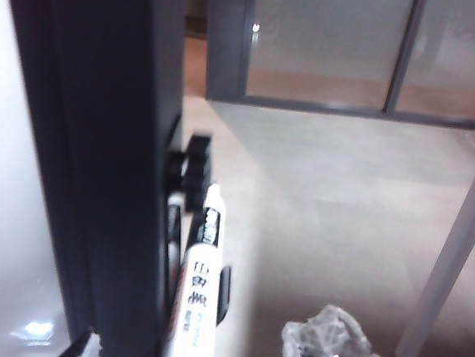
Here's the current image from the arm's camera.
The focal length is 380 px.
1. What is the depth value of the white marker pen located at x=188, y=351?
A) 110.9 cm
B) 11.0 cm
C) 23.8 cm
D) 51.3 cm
B
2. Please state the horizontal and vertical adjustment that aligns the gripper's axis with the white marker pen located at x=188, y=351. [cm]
Left 0.3 cm, down 1.7 cm.
